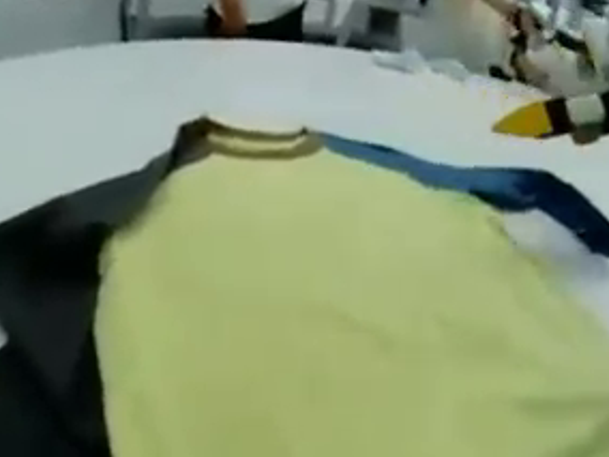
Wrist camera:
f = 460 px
what is distance of the point at [472, 112] to the camera
I need it in cm.
Looks like 85.7 centimetres.
distance camera the point at [369, 3]
I need it in cm.
Depth: 190.7 centimetres.
Need to know if the point at [131, 284] is further from the camera than the point at [374, 123]. Return a boolean.
False
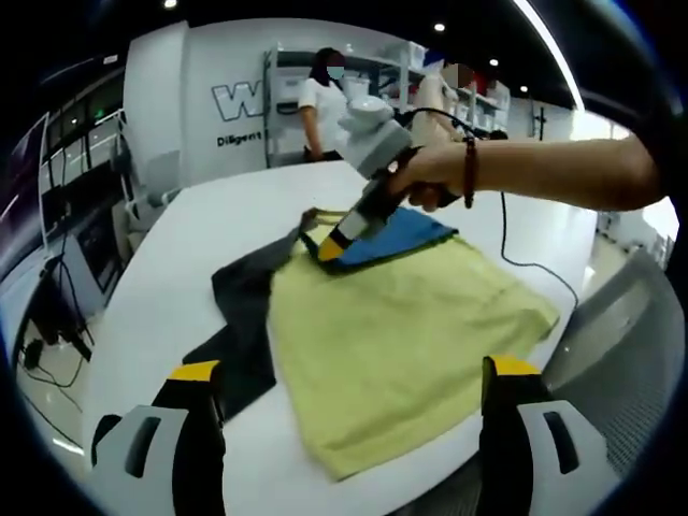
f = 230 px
what is distance of the point at [344, 333] to the camera
I need it in cm.
Looks like 22.0 centimetres.
distance camera the point at [199, 181]
I need it in cm.
Depth: 208.3 centimetres.
Need to know if the point at [346, 86] is further from the camera than the point at [340, 358]. Return a boolean.
True
